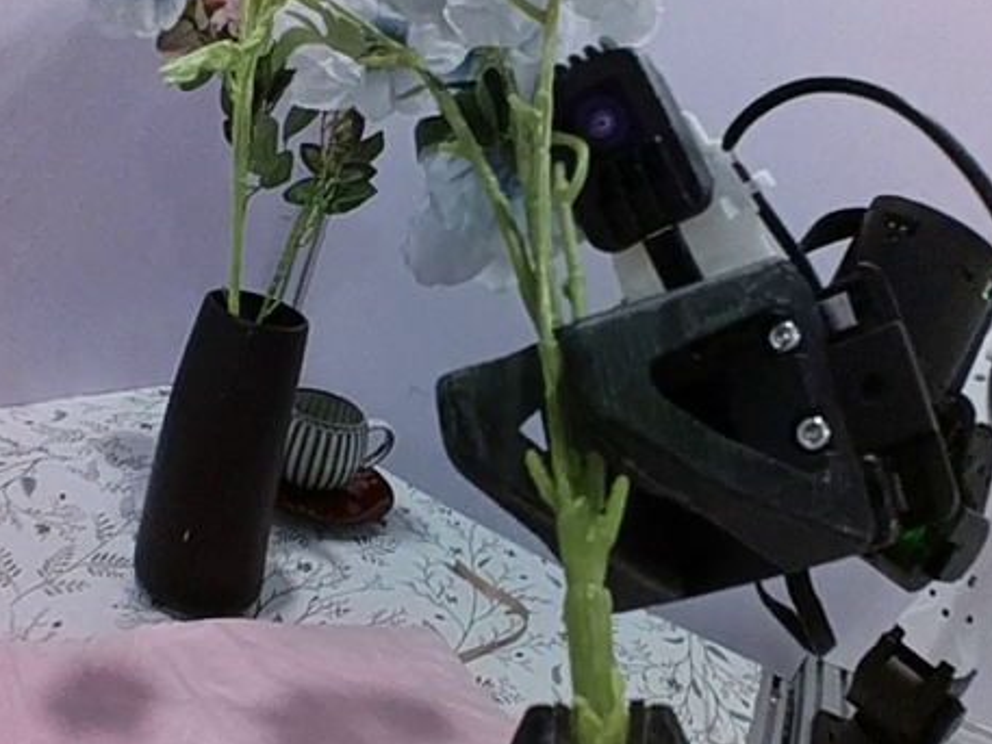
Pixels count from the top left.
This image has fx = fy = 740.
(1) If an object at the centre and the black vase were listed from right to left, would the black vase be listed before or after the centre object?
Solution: After.
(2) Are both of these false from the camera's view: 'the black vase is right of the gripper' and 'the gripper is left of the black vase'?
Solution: Yes.
